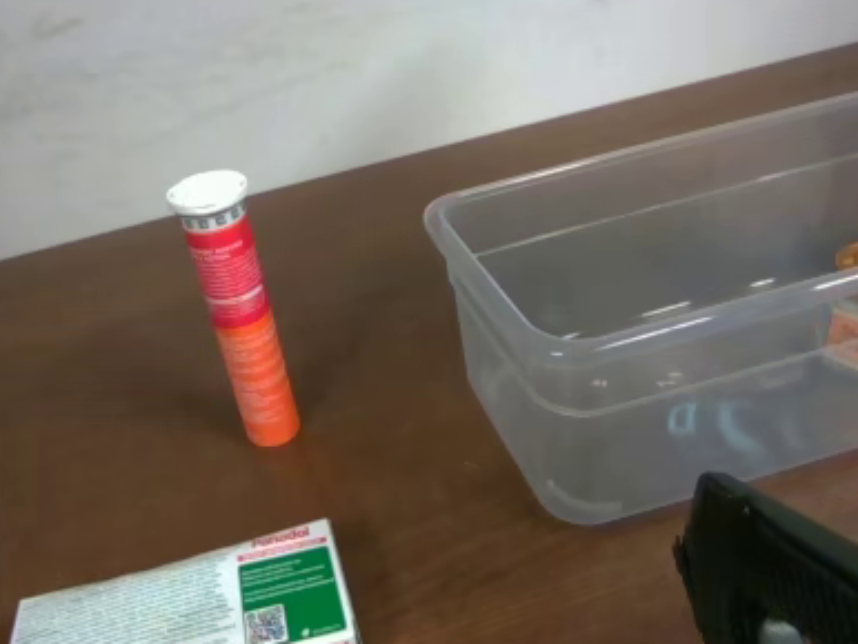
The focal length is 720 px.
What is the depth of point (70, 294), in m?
0.538
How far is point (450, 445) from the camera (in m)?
0.340
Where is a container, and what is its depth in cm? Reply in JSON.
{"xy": [647, 283], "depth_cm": 38.5}
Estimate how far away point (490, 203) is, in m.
0.340
